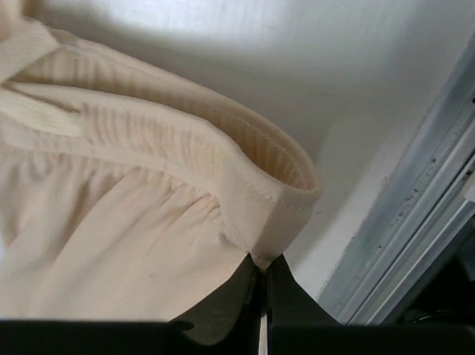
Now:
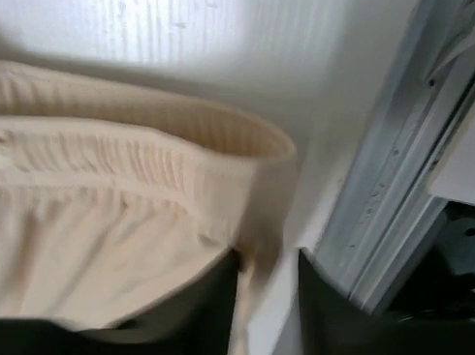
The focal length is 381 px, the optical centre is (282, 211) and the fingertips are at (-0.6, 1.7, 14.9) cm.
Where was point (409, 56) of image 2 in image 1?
[460, 74]
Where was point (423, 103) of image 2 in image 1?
[464, 118]
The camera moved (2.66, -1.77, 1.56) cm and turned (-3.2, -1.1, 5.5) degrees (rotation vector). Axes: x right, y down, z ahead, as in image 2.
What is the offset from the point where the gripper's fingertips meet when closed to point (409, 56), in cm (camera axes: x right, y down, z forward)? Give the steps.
In image 1: (460, 74)
Lens distortion: small
Corrected for the turn = (460, 74) rotated by (3.2, 1.1, -5.5) degrees = (458, 31)
Disparity in x = 458 - 409 = 49 px
Pixels from centre = 458 - 282 = 176 px
Depth = (focal length * move right - pixels from centre * move ahead) / disparity = (381 * 2.66 - 176 * 1.56) / 49 = (1013.46 - 274.56) / 49 = 738.9 / 49 = 15.1 cm
Right of the camera = (x - centre x) * depth / focal length = (409 - 282) * 15.1 / 381 = 5.0 cm
Down from the camera = (y - centre y) * depth / focal length = (56 - 211) * 15.1 / 381 = -6.1 cm
From the fingertips = (right, down, depth) - fingertips = (5.0, -6.1, 15.1) - (-0.6, 1.7, 14.9) = (5.6, -7.8, 0.2) cm
If I closed now, would that point be between the fingertips? no
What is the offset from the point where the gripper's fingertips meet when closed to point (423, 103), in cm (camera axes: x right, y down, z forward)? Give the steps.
In image 1: (464, 118)
Lens distortion: small
Corrected for the turn = (464, 118) rotated by (3.2, 1.1, -5.5) degrees = (465, 76)
Disparity in x = 465 - 423 = 42 px
Pixels from centre = 465 - 282 = 183 px
Depth = (focal length * move right - pixels from centre * move ahead) / disparity = (381 * 2.66 - 183 * 1.56) / 42 = (1013.46 - 285.48) / 42 = 727.98 / 42 = 17.3 cm
Right of the camera = (x - centre x) * depth / focal length = (423 - 282) * 17.3 / 381 = 6.4 cm
Down from the camera = (y - centre y) * depth / focal length = (103 - 211) * 17.3 / 381 = -4.9 cm
From the fingertips = (right, down, depth) - fingertips = (6.4, -4.9, 17.3) - (-0.6, 1.7, 14.9) = (7.0, -6.6, 2.4) cm
If I closed now, would that point be between the fingertips? no
